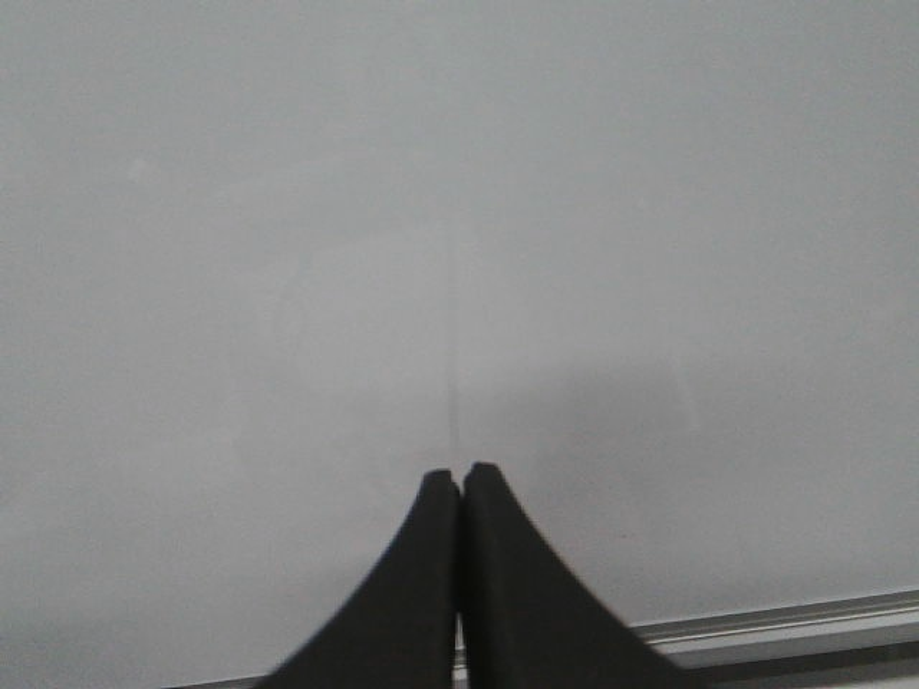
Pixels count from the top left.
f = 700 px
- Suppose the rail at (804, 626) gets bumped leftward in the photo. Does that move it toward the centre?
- Yes.
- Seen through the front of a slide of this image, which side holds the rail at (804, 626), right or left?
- Right.
